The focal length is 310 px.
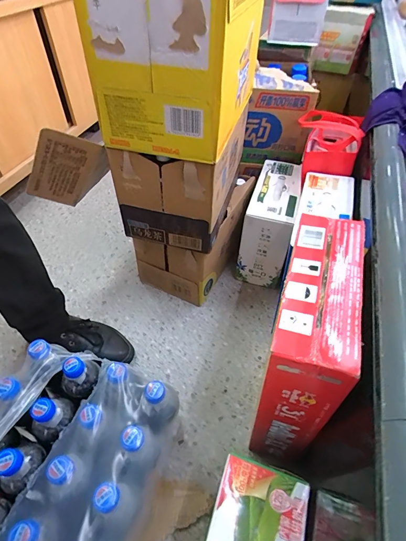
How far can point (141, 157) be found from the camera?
0.551m

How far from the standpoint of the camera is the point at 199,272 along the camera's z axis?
2.459 feet

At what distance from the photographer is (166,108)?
469mm

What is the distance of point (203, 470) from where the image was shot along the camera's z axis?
60.5 centimetres

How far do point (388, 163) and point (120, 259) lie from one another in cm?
73.0

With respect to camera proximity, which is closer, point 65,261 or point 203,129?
point 203,129

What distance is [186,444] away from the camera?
2.072 feet

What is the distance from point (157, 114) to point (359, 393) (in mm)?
486

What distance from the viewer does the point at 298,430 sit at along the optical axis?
0.486 meters

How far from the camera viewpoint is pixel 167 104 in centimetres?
46.4

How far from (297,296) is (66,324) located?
1.759 ft

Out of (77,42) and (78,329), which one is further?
(77,42)

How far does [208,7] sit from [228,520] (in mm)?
638

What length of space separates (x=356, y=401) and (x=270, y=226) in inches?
17.38

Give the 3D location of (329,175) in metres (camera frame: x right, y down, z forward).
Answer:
(0.296, -0.223, 0.728)

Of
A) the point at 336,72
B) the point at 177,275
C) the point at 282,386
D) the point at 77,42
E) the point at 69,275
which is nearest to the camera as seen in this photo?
the point at 282,386

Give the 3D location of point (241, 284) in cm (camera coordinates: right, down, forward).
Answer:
(11.3, 4.2, 91.0)

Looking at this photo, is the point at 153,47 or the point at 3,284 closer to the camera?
the point at 153,47

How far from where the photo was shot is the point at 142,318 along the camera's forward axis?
0.822 metres

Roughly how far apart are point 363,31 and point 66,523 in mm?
1664

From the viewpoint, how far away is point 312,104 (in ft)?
2.574

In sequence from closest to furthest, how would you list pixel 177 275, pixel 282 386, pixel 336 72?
pixel 282 386 < pixel 177 275 < pixel 336 72

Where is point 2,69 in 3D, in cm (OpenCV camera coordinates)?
(-56.7, -57.0, 88.2)
